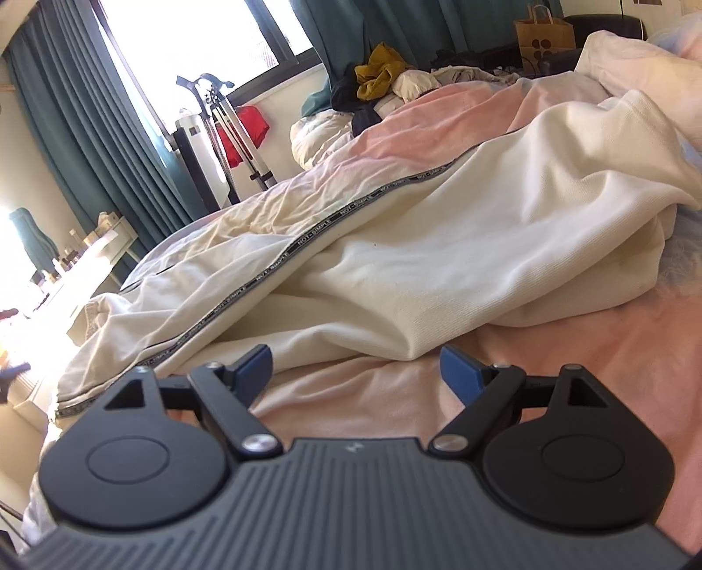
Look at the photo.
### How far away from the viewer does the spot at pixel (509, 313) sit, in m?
0.212

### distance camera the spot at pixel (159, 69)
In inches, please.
54.8

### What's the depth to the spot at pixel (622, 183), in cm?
19.2

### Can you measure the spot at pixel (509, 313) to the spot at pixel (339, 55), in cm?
147.1

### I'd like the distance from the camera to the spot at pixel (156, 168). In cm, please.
150.5

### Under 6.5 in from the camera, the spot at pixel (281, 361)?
no

